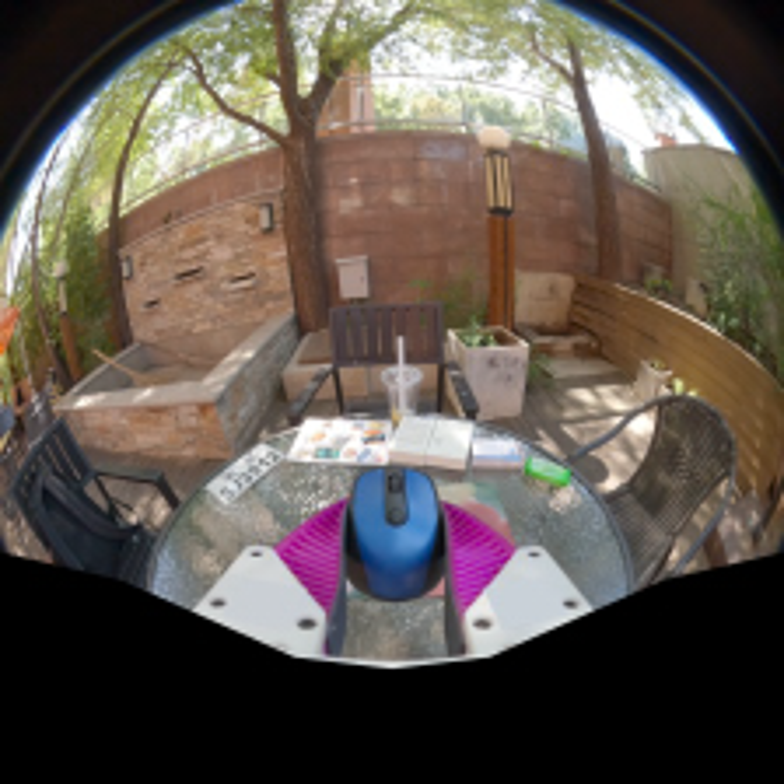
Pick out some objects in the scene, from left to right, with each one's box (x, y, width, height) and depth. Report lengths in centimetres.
1. white number plate: [206, 444, 78, 60], 58.6 cm
2. black wooden chair: [287, 301, 193, 126], 128.1 cm
3. clear plastic cup: [382, 364, 42, 63], 63.9 cm
4. open book: [388, 416, 84, 53], 57.6 cm
5. stone planter: [448, 326, 80, 94], 179.3 cm
6. wooden lamp post: [476, 126, 38, 203], 157.1 cm
7. green plastic object: [525, 458, 45, 28], 49.2 cm
8. stone planter: [634, 360, 38, 42], 183.3 cm

